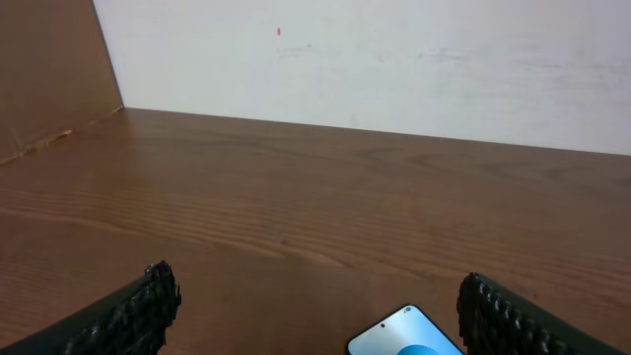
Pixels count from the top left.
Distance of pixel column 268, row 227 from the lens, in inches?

Approximately 14.5 in.

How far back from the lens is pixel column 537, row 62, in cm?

Depth: 50.6 cm.

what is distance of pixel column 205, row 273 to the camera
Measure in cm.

Roughly 30.8 cm.

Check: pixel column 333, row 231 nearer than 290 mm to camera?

no

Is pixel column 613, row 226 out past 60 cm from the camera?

no

